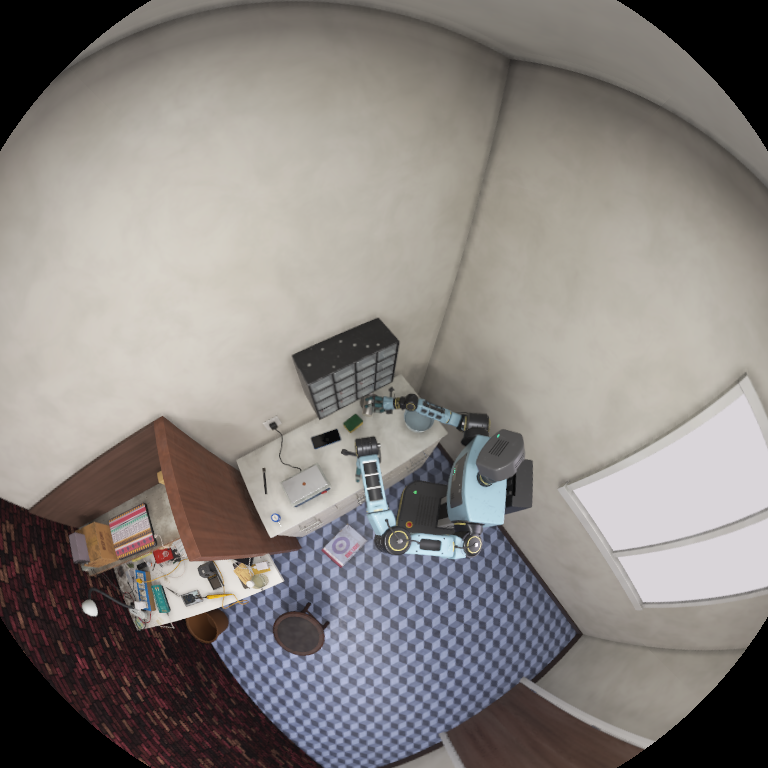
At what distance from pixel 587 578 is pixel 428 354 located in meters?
1.91

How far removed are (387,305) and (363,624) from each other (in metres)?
2.15

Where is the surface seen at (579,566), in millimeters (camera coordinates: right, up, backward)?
(1267, -1182, -1143)

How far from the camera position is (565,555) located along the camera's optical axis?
1.25 metres

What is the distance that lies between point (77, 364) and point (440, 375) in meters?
1.83

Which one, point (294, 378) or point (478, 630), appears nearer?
point (294, 378)

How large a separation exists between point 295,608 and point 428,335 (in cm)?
217.6

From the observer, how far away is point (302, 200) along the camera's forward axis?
22.14 inches

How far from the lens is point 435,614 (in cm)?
151.2

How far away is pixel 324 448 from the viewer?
1.38 metres

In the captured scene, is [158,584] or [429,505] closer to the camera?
[158,584]

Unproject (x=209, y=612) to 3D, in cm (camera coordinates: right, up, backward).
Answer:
(-129.1, -169.0, -118.7)

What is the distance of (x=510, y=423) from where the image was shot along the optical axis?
1.34m

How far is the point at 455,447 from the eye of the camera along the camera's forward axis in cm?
201.1

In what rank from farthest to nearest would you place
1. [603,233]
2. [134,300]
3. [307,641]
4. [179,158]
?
1. [307,641]
2. [603,233]
3. [134,300]
4. [179,158]

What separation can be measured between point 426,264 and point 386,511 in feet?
3.05

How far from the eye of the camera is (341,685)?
43.84 inches

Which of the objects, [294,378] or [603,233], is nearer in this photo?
[603,233]

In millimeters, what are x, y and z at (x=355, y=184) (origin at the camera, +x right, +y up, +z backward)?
(-78, 548, -601)

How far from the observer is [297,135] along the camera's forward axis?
41.0 cm

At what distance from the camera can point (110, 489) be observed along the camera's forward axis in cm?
75.6

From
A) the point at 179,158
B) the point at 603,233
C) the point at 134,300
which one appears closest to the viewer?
the point at 179,158

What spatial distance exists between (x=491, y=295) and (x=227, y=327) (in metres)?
1.04
